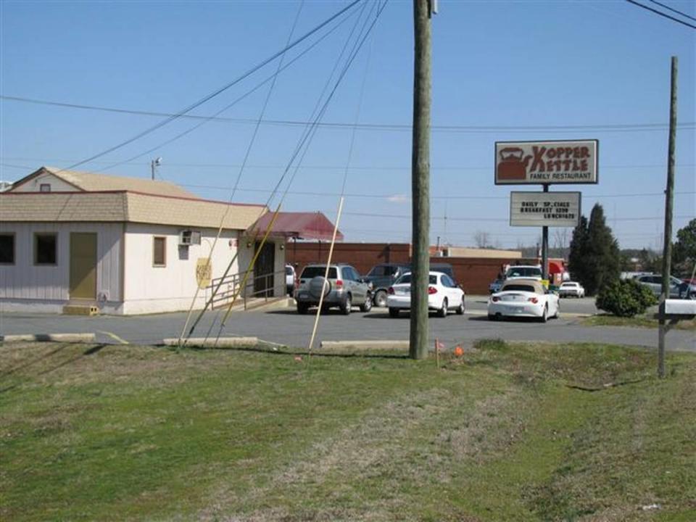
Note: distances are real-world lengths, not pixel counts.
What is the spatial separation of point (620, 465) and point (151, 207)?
22.9 meters

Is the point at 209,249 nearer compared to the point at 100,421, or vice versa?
the point at 100,421

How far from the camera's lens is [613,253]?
69.9 m

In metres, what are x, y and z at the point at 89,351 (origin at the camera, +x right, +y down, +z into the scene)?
(-5.06, 1.78, 16.59)

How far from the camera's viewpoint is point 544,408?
12.5m

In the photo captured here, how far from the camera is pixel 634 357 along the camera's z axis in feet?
55.1

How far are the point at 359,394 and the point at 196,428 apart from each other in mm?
2529

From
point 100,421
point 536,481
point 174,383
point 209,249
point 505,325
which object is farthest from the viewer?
point 209,249

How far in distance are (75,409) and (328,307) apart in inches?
725

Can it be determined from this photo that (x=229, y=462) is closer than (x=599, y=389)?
Yes

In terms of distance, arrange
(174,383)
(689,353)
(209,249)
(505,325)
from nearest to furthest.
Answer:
1. (174,383)
2. (689,353)
3. (505,325)
4. (209,249)

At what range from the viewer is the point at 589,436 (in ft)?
32.8

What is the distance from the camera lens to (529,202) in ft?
117

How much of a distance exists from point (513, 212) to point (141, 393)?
2504 centimetres

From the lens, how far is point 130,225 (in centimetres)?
2773

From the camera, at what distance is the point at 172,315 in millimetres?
28016

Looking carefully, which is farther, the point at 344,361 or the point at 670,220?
the point at 670,220

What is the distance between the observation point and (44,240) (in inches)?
1143

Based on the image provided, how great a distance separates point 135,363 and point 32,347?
2.91m

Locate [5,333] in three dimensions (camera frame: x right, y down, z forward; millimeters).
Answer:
(-8467, 1783, 20953)

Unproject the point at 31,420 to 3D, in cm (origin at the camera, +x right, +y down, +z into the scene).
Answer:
(-455, 230, 1220)

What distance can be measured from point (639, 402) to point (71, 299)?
69.4 ft

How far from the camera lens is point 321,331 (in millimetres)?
21812
